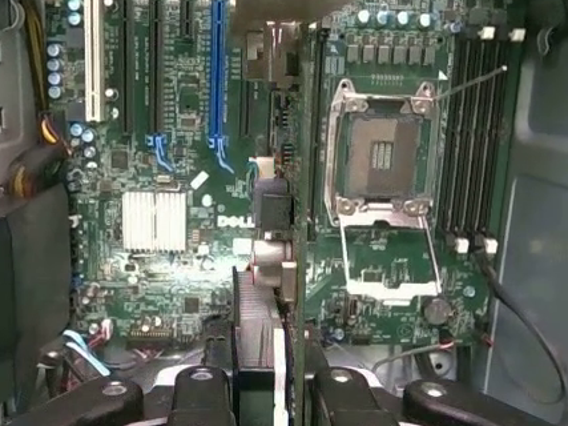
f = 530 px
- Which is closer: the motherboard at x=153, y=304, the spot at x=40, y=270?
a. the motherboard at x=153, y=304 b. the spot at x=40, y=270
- b
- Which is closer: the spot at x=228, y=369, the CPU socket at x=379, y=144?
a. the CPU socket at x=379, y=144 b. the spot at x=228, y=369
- b
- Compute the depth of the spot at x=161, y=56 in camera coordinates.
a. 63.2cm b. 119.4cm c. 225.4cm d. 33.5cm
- d
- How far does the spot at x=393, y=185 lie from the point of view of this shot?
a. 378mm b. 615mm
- a
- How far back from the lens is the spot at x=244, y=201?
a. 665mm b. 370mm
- b
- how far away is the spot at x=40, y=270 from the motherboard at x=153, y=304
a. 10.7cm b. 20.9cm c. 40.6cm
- a
